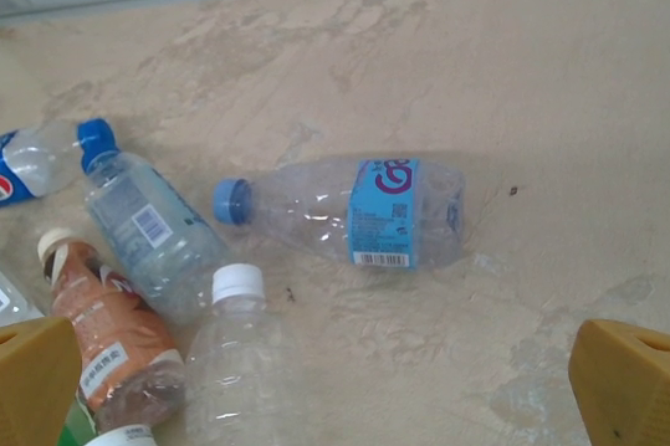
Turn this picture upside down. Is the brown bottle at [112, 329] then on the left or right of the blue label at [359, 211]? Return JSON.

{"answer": "right"}

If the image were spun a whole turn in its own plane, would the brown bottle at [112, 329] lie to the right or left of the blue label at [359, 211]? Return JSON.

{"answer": "left"}

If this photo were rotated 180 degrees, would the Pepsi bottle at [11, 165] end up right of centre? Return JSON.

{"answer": "yes"}

